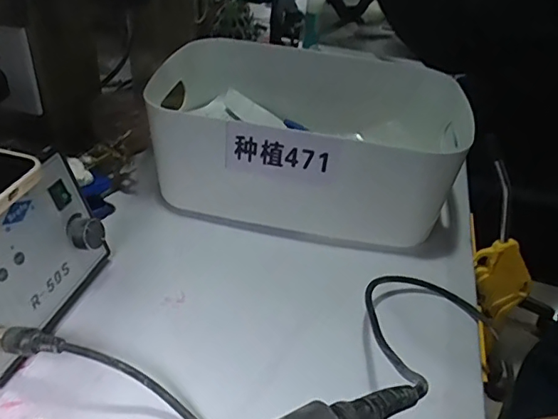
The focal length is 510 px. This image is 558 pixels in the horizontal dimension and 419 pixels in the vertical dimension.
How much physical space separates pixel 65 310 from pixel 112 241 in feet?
0.277

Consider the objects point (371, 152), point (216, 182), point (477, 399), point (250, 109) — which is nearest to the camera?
point (477, 399)

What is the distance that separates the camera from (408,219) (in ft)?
1.555

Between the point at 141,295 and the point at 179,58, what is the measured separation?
254mm

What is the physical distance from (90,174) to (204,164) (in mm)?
111

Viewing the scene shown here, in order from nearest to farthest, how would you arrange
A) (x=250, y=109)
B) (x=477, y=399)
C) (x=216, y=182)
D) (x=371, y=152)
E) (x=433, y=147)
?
(x=477, y=399) → (x=371, y=152) → (x=216, y=182) → (x=433, y=147) → (x=250, y=109)

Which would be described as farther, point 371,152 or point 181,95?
point 181,95

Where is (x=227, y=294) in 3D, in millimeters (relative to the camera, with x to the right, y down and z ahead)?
(-43, 71, 428)

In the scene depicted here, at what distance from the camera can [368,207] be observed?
1.539 feet

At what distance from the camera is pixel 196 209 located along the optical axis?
0.506 meters

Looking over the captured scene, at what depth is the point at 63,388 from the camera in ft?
1.148

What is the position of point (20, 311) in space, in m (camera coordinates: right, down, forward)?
(-0.179, 0.070, 0.355)

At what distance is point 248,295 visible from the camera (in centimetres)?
43.2

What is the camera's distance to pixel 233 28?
771mm

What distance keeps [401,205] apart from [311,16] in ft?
1.541

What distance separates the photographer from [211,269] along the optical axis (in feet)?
1.463

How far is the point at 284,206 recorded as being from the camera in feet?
1.551

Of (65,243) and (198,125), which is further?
(198,125)

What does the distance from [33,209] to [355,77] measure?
1.246 feet

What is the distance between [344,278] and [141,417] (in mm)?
208

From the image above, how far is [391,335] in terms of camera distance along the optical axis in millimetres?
403

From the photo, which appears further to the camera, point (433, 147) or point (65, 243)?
point (433, 147)

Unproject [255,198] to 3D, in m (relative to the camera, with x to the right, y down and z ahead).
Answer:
(-0.022, -0.010, 0.476)
